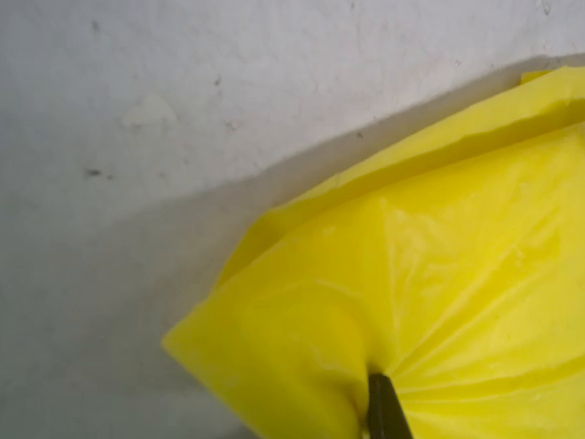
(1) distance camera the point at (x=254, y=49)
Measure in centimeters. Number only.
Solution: 7.0
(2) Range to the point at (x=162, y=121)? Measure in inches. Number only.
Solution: 2.7
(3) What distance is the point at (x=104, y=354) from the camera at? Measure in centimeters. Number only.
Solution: 7.6
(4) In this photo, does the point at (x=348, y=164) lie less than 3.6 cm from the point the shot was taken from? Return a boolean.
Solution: False
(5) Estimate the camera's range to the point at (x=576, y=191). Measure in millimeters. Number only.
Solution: 107
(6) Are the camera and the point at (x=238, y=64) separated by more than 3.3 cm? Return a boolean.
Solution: True
